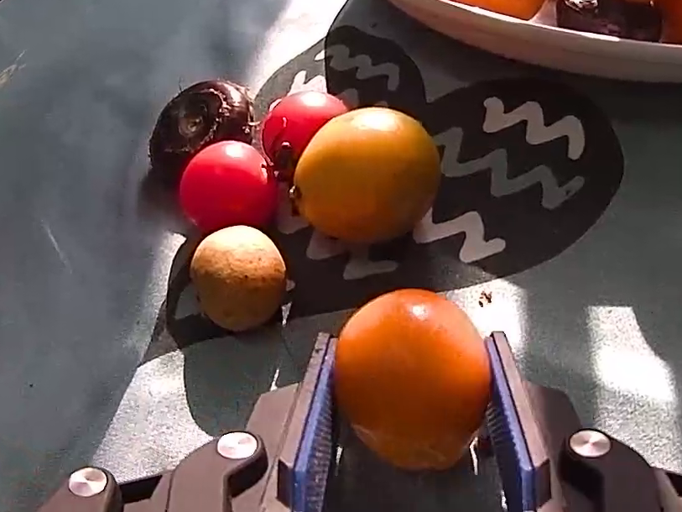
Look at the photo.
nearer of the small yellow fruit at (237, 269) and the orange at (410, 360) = The orange
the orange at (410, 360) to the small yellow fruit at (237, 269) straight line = 5.4 cm
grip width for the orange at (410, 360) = 3.3 cm
